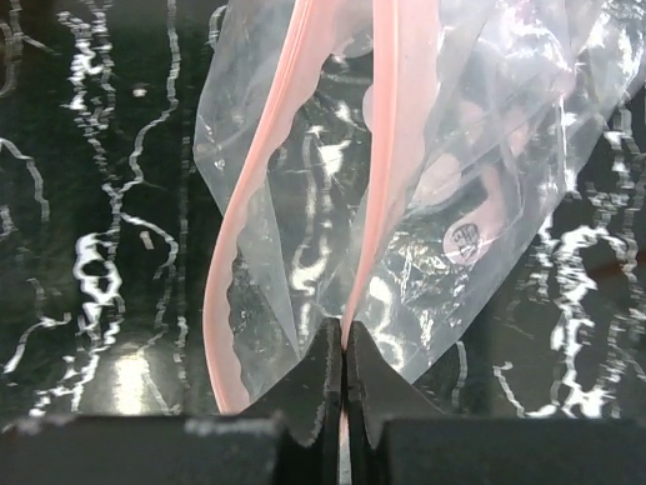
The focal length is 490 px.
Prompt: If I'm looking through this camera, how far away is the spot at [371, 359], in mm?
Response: ~109 millimeters

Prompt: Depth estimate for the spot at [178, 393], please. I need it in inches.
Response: ~12.1 inches

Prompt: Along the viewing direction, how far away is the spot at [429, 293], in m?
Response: ~0.273 meters

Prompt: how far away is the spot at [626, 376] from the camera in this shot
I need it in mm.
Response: ~320 millimeters

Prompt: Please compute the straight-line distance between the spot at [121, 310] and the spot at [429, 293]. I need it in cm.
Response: ~18.7 centimeters

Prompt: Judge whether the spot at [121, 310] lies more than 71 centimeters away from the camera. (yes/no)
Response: No

